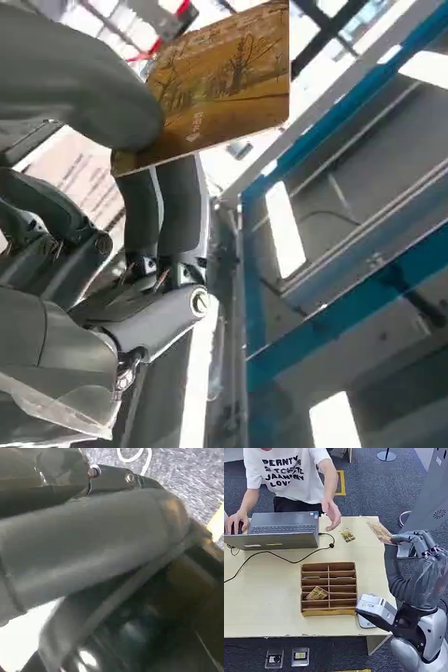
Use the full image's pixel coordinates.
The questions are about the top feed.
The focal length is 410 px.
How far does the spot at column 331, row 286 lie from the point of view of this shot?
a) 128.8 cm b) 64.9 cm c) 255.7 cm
c) 255.7 cm
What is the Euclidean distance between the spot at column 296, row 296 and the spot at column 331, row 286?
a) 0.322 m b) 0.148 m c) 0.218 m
c) 0.218 m
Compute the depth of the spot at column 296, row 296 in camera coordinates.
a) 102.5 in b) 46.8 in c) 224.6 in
a) 102.5 in
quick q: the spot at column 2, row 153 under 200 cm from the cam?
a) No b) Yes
b) Yes
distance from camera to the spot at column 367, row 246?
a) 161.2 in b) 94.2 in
b) 94.2 in
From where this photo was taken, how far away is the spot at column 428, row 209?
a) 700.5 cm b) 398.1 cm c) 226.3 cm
c) 226.3 cm
